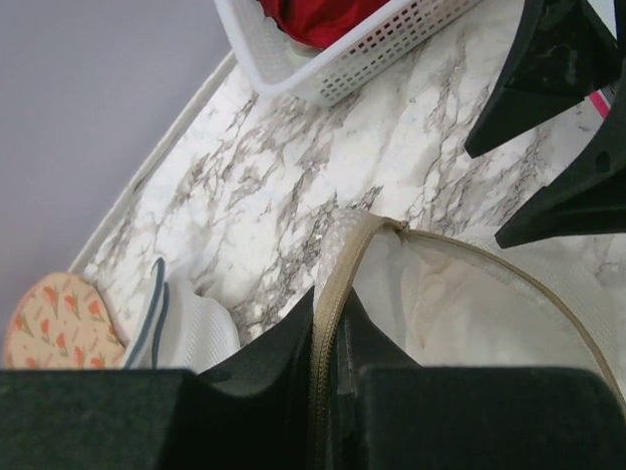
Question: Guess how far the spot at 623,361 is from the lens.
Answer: 0.32 m

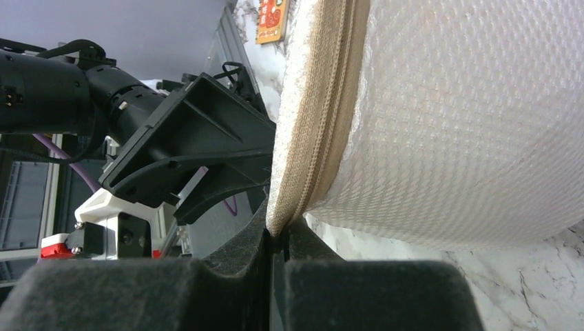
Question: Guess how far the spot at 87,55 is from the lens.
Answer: 0.27 m

